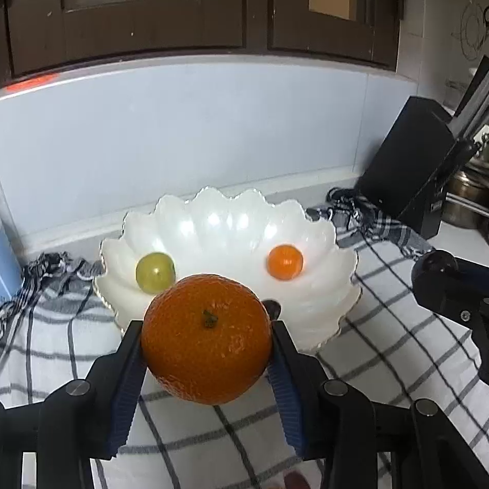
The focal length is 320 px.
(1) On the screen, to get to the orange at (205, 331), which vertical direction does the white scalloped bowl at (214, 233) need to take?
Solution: Down
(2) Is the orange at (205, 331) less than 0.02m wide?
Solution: Nope
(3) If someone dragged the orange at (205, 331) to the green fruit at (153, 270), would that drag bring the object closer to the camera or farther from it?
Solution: Farther
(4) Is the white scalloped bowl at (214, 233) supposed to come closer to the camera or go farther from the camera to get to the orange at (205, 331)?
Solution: Closer
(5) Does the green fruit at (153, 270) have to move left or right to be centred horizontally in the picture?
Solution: Right
